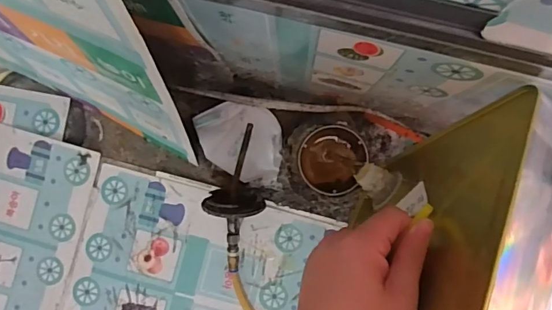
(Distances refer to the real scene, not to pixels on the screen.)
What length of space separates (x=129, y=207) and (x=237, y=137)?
190mm

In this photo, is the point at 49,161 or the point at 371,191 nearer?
the point at 371,191

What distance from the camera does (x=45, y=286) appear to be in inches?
26.36

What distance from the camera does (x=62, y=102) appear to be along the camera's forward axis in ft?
2.19

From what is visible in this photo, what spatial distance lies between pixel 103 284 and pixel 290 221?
0.933 ft

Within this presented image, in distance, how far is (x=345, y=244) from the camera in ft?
1.00

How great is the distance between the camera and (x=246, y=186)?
2.090 feet

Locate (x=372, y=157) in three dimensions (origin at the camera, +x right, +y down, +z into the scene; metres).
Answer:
(0.116, 0.003, 0.532)

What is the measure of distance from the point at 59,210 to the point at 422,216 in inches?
21.36

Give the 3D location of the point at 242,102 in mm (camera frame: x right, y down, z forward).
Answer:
(-44, -72, 610)

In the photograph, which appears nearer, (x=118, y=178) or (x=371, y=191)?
(x=371, y=191)

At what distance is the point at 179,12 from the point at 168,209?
0.34 meters

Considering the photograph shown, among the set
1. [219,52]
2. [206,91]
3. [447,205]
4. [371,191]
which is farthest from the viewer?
[206,91]

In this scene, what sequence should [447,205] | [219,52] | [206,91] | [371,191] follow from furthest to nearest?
1. [206,91]
2. [219,52]
3. [371,191]
4. [447,205]

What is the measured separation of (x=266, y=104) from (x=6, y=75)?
39.6cm

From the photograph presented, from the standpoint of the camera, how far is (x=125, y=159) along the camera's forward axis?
0.67 metres

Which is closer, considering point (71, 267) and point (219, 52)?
point (219, 52)

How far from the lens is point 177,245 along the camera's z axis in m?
0.65

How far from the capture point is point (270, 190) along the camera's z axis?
637 mm

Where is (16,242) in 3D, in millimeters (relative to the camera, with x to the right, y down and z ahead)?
(-375, 128, 676)

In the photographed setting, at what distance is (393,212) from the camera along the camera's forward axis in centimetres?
32.3

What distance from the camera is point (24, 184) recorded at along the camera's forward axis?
680 mm

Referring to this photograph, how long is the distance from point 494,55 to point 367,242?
0.508 ft
